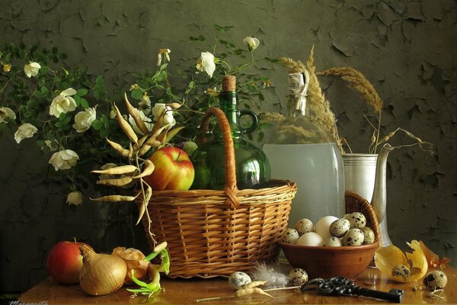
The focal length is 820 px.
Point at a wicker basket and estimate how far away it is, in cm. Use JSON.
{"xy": [221, 221], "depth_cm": 136.5}
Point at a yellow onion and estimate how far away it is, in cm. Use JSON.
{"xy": [100, 272], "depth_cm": 128.3}
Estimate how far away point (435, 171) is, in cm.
178.8
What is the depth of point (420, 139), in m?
1.786
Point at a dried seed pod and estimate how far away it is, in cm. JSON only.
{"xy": [115, 198], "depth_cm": 132.1}
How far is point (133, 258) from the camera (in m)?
1.342
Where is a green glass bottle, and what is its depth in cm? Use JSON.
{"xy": [243, 150], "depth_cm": 144.3}
